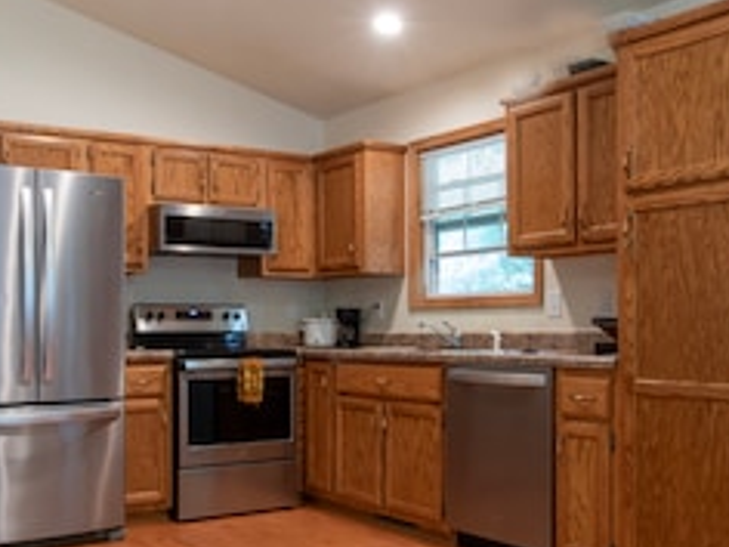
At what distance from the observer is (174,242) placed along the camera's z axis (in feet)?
16.5

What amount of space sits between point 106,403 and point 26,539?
769mm

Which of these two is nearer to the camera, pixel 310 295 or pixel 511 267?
pixel 511 267

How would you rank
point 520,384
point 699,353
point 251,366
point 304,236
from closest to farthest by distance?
1. point 699,353
2. point 520,384
3. point 251,366
4. point 304,236

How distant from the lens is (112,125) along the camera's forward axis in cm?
532

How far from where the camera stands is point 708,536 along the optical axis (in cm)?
332

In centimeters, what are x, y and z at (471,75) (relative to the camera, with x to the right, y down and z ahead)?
(56, -112, 522)

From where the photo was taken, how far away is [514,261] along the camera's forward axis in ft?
16.3

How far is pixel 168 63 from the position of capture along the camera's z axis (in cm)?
561

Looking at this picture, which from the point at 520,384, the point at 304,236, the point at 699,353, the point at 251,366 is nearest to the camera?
the point at 699,353

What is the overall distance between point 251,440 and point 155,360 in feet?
2.47

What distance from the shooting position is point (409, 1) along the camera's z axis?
4552 mm

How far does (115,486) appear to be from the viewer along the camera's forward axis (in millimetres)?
4231

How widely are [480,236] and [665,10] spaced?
1477mm

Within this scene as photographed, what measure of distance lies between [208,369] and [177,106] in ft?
6.11

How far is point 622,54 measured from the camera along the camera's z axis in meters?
3.70

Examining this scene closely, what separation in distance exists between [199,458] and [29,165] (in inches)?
75.6

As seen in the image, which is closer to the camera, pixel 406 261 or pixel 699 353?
pixel 699 353

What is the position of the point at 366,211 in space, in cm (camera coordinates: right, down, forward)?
(-3, -36, 540)

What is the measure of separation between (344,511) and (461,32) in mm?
2741

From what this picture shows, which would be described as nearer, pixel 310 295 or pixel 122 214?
pixel 122 214

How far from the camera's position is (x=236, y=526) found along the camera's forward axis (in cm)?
459

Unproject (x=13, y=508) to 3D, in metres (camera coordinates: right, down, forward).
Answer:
(-1.68, 1.12, 3.87)
